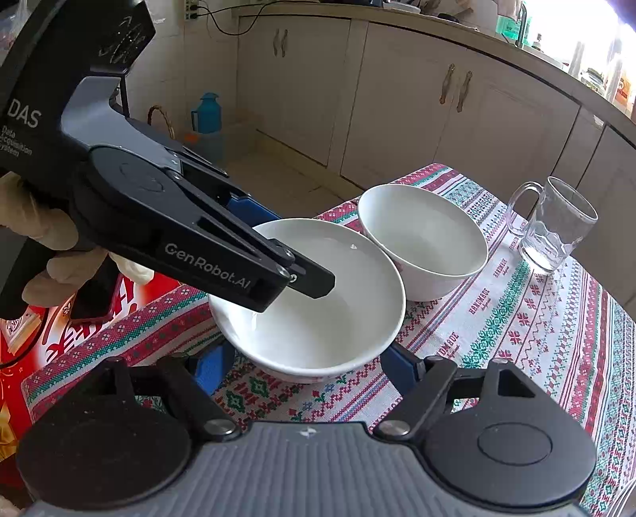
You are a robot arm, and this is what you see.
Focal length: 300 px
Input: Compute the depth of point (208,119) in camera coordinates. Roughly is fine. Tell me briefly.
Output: 125 cm from the camera.
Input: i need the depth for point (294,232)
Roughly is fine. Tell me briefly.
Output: Approximately 18 cm.
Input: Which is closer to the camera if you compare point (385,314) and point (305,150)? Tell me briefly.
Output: That would be point (385,314).
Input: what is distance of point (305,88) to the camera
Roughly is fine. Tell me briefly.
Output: Roughly 111 cm from the viewpoint.
